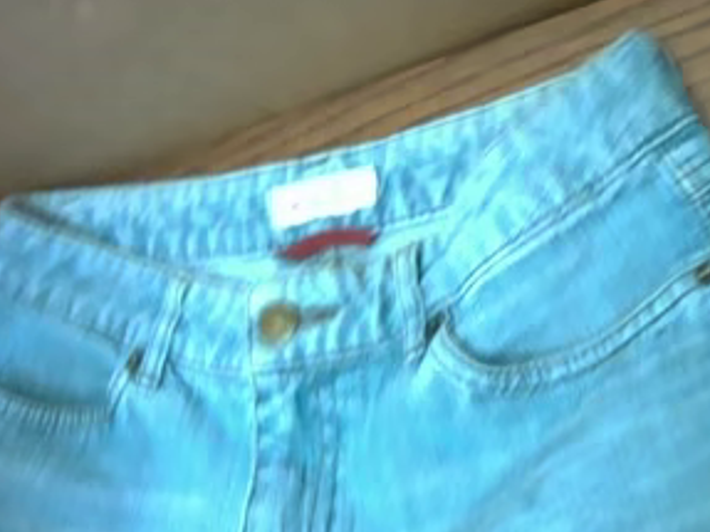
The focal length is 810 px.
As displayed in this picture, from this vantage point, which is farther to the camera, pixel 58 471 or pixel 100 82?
pixel 58 471

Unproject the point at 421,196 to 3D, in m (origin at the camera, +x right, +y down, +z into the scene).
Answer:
(0.029, -0.029, 0.338)

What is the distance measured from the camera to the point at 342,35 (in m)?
0.332

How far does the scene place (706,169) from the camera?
0.886 ft

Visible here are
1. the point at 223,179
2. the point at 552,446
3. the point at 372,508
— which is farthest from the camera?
the point at 223,179

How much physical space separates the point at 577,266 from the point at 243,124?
184mm

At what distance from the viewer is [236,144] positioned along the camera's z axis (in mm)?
404

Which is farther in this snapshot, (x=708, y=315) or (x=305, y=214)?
(x=305, y=214)

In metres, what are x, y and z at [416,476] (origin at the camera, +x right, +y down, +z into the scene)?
(0.025, 0.083, 0.316)

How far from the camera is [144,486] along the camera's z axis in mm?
385

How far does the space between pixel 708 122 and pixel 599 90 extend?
4.3 cm

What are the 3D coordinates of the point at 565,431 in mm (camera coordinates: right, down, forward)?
(78, 61, 287)

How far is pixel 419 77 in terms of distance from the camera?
13.96 inches

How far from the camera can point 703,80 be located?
0.932 feet

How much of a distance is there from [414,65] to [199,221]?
12.8 cm

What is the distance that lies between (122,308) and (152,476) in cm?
8.4

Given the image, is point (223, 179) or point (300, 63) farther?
point (223, 179)

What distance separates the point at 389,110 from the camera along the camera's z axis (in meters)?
0.359

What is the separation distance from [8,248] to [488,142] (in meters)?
0.261

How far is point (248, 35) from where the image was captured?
32.6cm

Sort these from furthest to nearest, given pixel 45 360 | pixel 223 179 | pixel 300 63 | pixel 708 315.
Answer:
pixel 45 360 > pixel 223 179 > pixel 300 63 > pixel 708 315

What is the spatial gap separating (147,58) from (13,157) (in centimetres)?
10.8

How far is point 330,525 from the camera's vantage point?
0.333m
